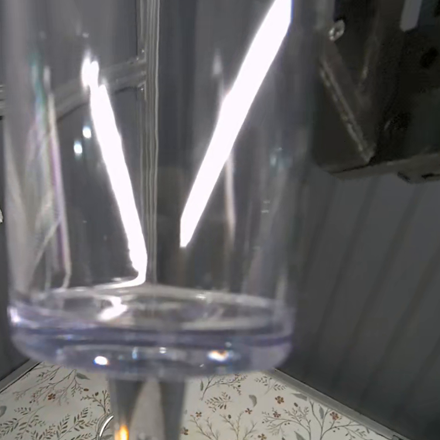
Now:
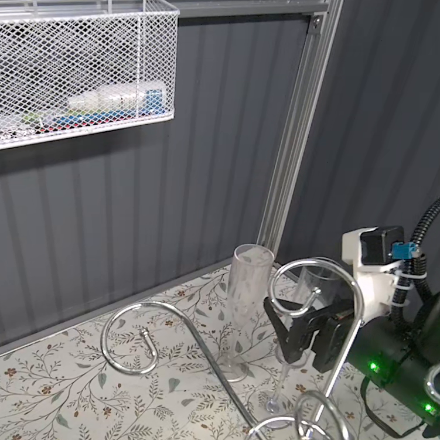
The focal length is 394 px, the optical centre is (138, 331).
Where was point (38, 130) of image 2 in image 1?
out of view
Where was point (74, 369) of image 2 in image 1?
out of view
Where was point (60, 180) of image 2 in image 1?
out of view
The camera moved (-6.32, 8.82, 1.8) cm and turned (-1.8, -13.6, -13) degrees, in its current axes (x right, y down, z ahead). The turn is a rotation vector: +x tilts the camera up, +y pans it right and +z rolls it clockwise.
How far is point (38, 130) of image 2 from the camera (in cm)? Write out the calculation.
In image 1: out of view, so can't triangulate
Depth by eye ≈ 42.9 cm
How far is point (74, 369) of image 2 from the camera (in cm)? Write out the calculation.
In image 1: out of view, so can't triangulate
Depth by eye ≈ 67.3 cm
